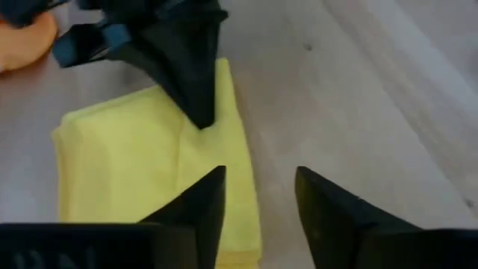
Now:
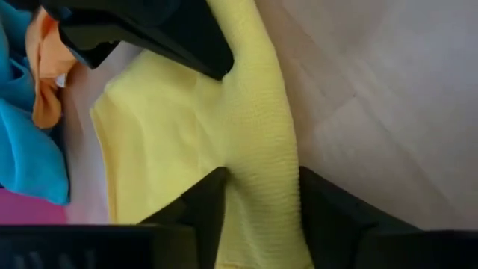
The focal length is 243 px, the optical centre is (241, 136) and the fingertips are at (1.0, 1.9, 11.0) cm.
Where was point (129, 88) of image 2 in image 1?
[109, 121]
